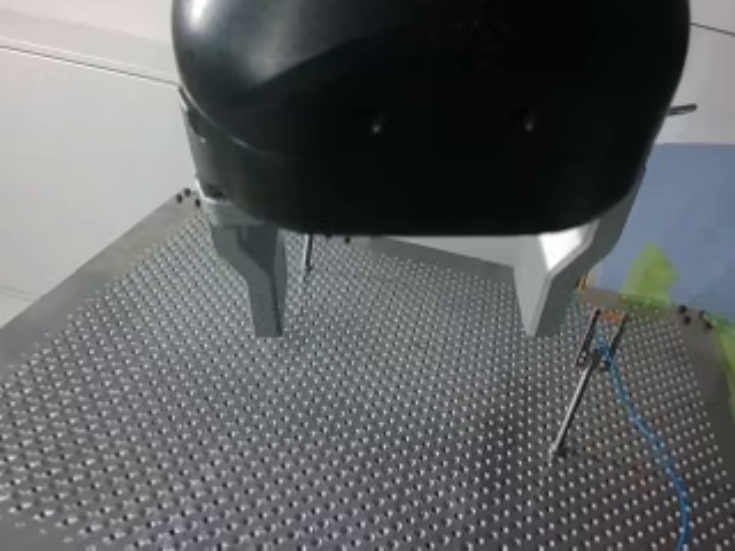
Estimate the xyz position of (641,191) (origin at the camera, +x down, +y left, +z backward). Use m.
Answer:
(-0.159, -0.523, -1.355)

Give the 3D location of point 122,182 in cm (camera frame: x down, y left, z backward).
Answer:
(-22.6, 59.5, -169.6)

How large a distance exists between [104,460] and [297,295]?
1.157 feet

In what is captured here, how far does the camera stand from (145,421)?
25.47 inches

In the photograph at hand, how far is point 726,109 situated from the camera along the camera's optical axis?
1.503 metres

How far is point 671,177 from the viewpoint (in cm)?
136.1

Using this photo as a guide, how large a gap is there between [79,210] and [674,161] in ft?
4.549

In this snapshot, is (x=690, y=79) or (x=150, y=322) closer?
(x=150, y=322)

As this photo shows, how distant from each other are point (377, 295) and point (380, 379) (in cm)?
18.6

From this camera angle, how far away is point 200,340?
77.2 cm

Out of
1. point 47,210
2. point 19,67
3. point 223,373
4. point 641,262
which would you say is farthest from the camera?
point 47,210

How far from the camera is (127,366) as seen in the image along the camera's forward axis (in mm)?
711

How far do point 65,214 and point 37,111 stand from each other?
269 millimetres

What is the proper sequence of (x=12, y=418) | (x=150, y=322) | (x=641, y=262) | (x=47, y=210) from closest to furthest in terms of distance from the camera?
(x=12, y=418)
(x=150, y=322)
(x=641, y=262)
(x=47, y=210)

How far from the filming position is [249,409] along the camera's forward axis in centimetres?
68.6

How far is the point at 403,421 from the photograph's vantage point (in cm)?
70.9

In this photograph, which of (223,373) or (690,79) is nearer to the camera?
(223,373)

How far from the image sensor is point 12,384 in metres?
0.661

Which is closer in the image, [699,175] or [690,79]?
[699,175]

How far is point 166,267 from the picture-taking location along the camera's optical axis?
896mm

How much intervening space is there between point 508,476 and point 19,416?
457 millimetres

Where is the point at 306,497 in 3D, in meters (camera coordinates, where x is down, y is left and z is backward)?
(0.192, 0.053, -0.599)

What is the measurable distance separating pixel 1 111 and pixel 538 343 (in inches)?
56.99
